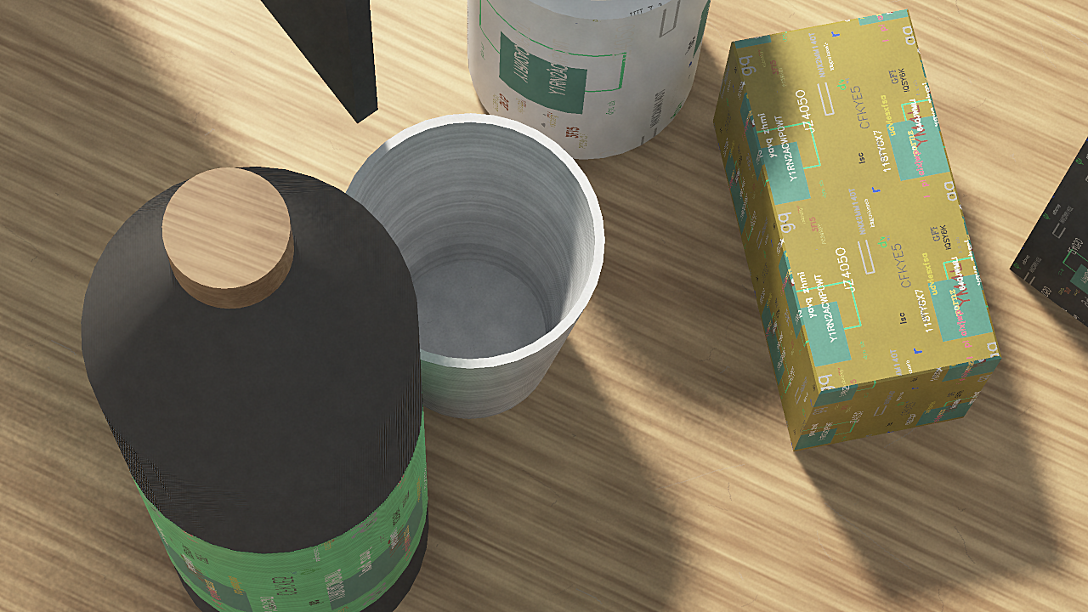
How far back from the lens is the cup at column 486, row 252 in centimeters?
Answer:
About 98.0cm.
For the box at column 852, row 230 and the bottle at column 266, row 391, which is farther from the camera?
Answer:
The more distant is the box.
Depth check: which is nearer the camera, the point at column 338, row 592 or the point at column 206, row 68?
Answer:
The point at column 338, row 592 is the nearer one.
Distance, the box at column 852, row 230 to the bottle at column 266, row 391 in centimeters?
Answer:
It comes to 27.8cm.
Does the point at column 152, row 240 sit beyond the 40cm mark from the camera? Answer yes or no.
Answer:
yes
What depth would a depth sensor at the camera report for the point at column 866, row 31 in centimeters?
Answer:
About 94.1cm from the camera.
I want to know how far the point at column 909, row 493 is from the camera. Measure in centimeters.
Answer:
About 97.2cm from the camera.
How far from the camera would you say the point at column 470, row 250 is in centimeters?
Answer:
Roughly 98.0cm.
